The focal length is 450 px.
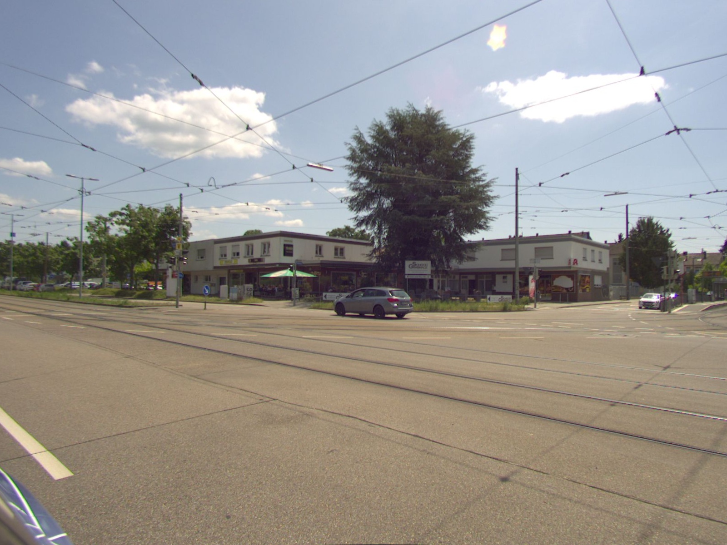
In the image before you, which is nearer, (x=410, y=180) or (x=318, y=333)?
(x=318, y=333)

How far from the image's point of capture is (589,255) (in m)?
51.8

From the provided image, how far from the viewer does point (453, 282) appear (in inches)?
2332

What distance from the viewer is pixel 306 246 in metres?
50.0

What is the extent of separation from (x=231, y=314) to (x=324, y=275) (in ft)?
76.1

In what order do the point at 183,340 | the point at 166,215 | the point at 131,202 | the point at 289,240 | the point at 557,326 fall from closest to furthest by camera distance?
the point at 183,340
the point at 557,326
the point at 289,240
the point at 166,215
the point at 131,202

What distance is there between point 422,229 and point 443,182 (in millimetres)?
4432

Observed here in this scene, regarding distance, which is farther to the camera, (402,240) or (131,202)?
(131,202)

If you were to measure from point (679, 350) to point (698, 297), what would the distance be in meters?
47.1

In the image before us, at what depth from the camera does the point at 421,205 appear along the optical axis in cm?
3993

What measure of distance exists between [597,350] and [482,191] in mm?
34886

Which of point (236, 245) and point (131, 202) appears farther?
point (131, 202)

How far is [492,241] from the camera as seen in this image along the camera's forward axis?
177ft

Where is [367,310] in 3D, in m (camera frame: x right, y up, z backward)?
(0.20, -1.78, -22.07)

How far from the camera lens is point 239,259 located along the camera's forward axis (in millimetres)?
52876

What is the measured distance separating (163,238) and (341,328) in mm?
46026

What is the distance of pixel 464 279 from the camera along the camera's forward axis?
5924 cm

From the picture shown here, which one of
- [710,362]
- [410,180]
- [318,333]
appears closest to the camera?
[710,362]

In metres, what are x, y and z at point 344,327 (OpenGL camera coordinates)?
(-0.61, -1.72, -14.80)

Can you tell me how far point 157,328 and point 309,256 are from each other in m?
36.4

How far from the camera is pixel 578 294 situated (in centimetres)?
4893

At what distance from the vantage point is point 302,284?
45.5 meters

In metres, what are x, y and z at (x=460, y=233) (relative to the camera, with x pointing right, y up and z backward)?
(9.69, 3.81, -45.01)
